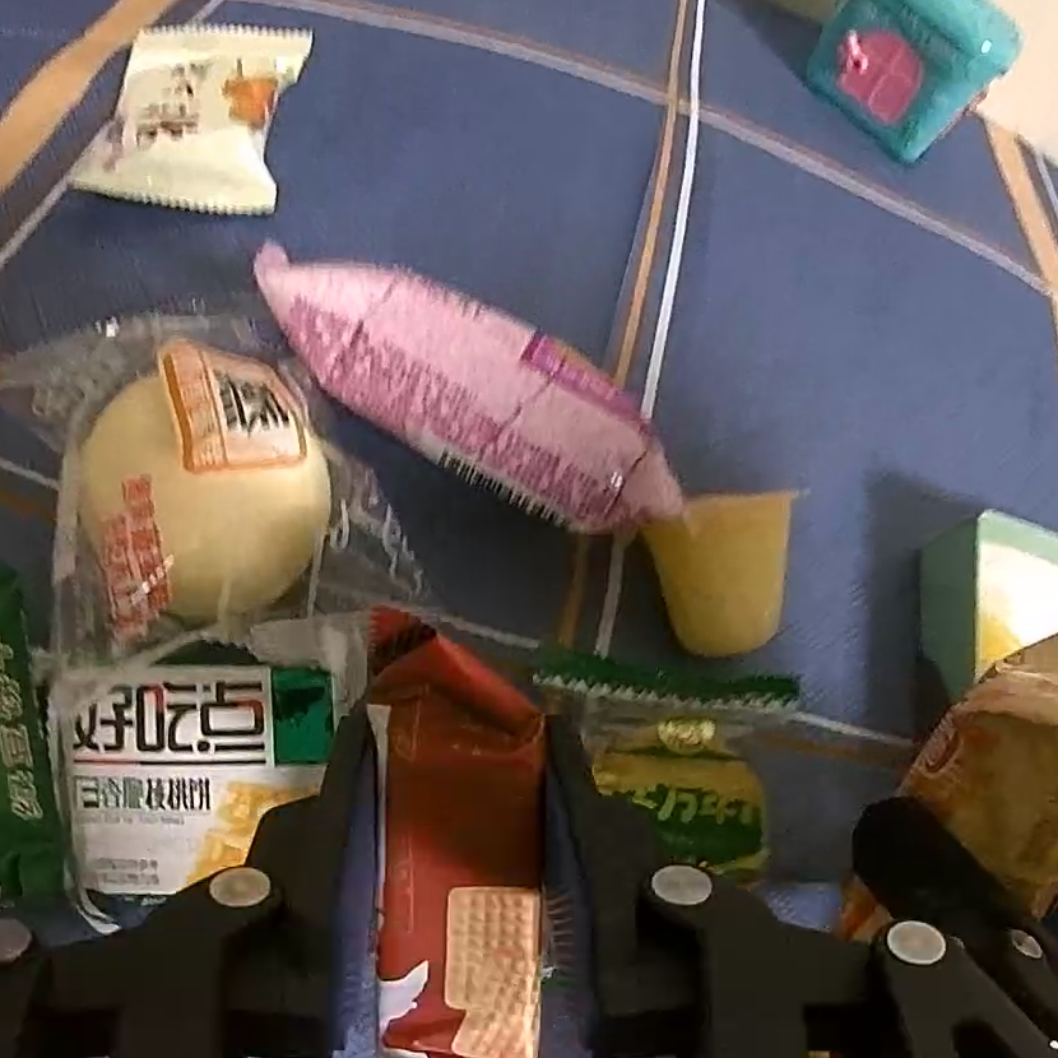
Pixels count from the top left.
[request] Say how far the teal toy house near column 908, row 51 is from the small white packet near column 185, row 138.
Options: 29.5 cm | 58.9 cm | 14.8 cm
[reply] 29.5 cm
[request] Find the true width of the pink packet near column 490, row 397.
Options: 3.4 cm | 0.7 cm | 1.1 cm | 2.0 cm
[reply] 3.4 cm
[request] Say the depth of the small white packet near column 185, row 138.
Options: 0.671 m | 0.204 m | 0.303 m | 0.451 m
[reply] 0.204 m
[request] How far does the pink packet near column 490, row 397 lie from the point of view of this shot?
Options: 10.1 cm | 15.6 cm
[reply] 15.6 cm
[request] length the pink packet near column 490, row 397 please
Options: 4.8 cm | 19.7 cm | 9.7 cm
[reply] 9.7 cm
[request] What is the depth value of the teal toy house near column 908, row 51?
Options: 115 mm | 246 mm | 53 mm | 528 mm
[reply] 246 mm
